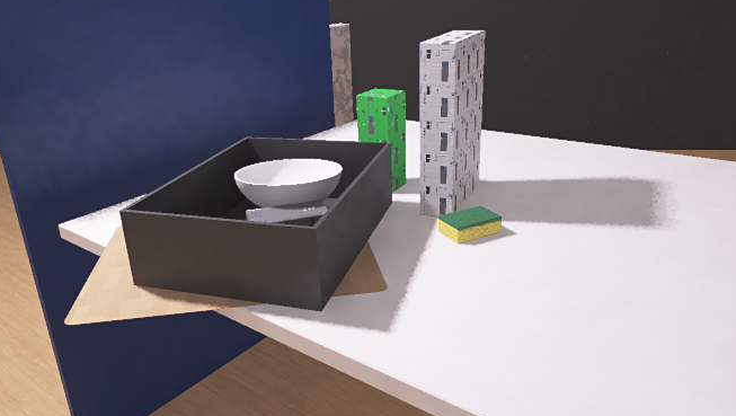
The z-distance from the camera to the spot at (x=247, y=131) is 63.8 in.
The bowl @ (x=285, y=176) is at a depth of 42.5 in.
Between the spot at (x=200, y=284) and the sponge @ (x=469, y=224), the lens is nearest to the spot at (x=200, y=284).
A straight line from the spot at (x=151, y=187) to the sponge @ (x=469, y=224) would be 32.7 in long.
